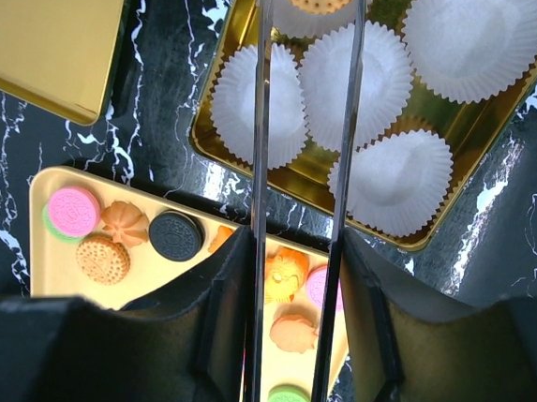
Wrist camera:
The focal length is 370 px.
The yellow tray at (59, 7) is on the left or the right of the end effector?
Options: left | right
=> left
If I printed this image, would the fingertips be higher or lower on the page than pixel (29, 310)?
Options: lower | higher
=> higher
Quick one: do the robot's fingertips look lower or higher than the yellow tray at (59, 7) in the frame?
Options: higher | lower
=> lower
